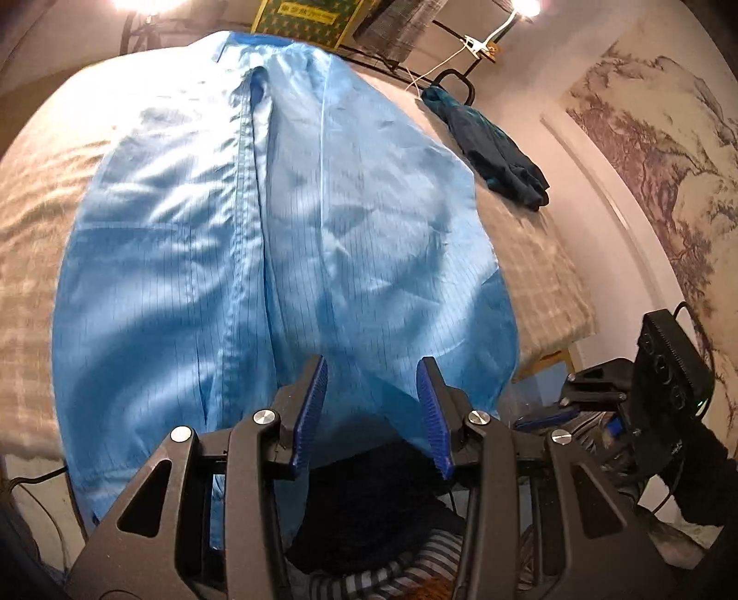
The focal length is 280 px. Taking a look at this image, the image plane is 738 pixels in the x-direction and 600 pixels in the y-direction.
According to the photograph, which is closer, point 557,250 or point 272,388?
point 272,388

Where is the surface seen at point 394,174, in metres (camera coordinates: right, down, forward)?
(0.032, -0.148, 0.331)

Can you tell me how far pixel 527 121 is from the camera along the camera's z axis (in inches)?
46.04

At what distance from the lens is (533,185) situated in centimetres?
56.1

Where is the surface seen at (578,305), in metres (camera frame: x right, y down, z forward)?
(0.440, 0.026, 0.476)

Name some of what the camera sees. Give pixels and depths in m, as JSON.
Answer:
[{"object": "bed", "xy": [539, 267], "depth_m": 0.428}]

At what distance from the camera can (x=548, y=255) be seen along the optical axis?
1.569 ft

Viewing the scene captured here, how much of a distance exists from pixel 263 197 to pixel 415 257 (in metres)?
0.160

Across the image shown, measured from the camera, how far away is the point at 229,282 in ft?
0.553

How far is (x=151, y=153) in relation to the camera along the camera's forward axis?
182 mm

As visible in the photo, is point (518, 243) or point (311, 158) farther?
point (518, 243)

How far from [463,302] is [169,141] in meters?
0.335

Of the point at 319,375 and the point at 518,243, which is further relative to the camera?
the point at 518,243

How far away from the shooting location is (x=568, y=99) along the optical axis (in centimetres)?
91.0

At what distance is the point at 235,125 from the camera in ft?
0.780

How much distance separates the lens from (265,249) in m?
0.193

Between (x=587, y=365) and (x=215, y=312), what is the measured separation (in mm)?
1404

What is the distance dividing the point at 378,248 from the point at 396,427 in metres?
0.164
